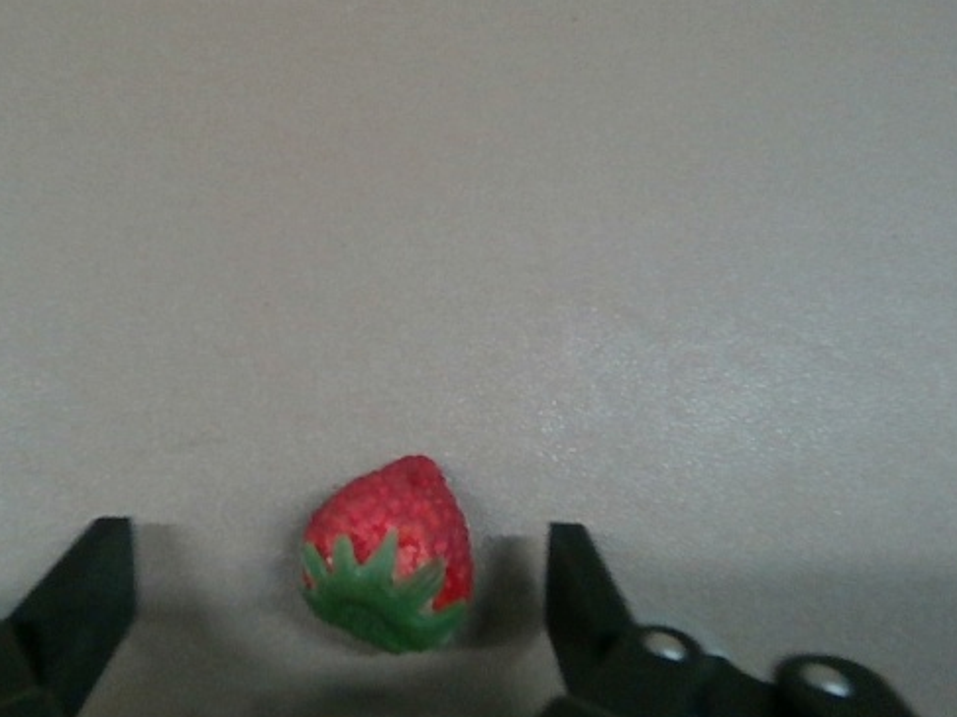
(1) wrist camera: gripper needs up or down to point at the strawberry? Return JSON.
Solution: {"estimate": "up"}
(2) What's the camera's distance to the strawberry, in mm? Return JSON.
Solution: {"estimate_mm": 129}
